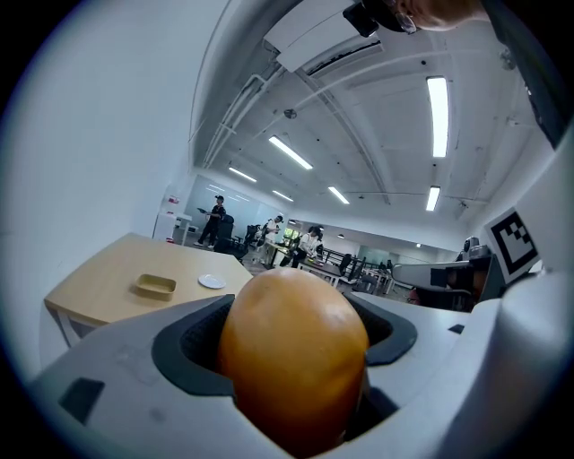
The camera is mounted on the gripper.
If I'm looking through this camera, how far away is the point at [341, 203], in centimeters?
521.3 centimeters
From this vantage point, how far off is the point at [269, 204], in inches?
225.8 inches
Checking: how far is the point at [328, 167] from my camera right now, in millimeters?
3826 millimeters
